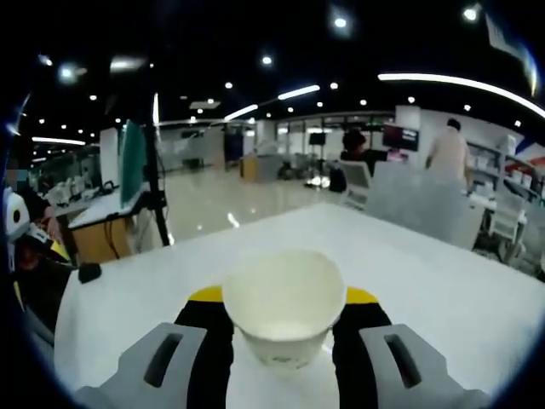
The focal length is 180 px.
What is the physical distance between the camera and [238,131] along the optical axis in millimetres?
5516

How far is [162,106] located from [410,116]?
707.4cm

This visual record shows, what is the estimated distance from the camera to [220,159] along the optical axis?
5.83 metres

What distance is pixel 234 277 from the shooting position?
8.9cm

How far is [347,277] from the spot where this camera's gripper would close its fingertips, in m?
0.32

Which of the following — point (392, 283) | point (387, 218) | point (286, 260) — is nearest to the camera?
point (286, 260)

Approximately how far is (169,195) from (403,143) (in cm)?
513.6

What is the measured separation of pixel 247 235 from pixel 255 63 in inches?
144.63

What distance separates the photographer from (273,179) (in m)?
5.60

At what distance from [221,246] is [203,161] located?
606.3cm

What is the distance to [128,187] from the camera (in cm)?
38.5

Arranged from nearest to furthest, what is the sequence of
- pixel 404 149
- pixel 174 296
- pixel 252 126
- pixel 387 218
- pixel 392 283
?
pixel 174 296 < pixel 392 283 < pixel 387 218 < pixel 404 149 < pixel 252 126

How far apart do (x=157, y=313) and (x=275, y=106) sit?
20.271ft

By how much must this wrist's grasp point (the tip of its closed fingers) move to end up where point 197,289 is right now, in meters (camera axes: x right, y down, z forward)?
(-0.193, 0.124, 0.209)

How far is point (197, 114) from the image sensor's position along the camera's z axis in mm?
5169

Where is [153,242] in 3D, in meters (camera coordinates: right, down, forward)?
(-1.611, 0.446, 1.842)

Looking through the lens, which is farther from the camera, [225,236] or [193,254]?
[225,236]

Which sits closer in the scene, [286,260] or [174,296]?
[286,260]

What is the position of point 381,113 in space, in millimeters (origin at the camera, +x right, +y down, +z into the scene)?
(2996, -2798, 4272)

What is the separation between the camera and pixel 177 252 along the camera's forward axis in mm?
464

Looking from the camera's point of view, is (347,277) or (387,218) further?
(387,218)

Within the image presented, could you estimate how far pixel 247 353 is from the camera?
20.7cm

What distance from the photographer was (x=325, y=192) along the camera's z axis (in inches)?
174.75

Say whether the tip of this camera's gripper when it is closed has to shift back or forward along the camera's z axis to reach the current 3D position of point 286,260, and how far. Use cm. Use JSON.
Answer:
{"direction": "back", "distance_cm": 2.6}

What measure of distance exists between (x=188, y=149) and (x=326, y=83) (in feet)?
16.00

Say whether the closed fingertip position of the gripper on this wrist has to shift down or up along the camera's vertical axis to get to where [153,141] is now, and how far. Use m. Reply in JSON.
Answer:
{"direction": "up", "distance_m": 0.281}

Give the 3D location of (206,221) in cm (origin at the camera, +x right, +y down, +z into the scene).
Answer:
(-125.2, 23.4, 285.3)
